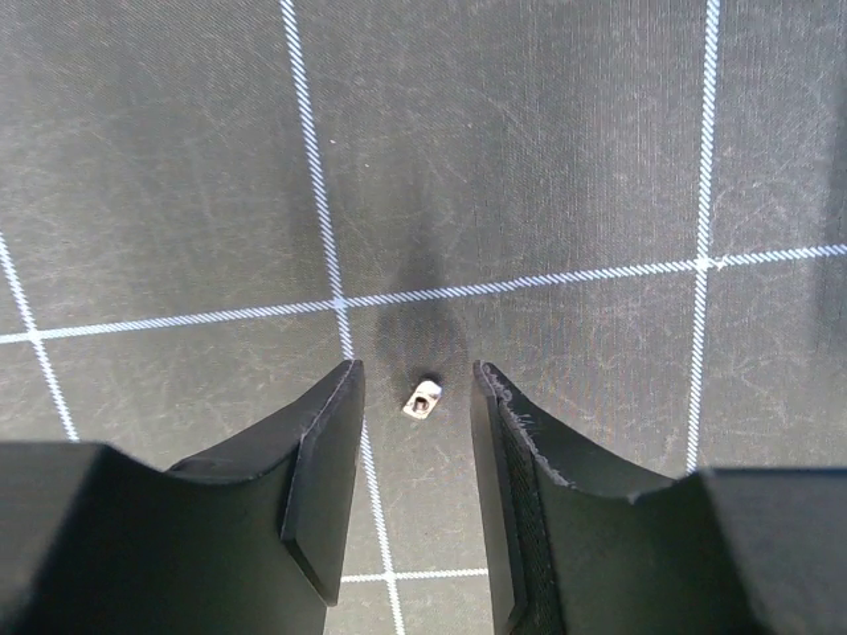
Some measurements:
How big is the sideways gap from the hand to the tiny silvery hexagonal nut near 425,397, and which way? Tell me briefly. Answer: Best guess: 0.003 metres right.
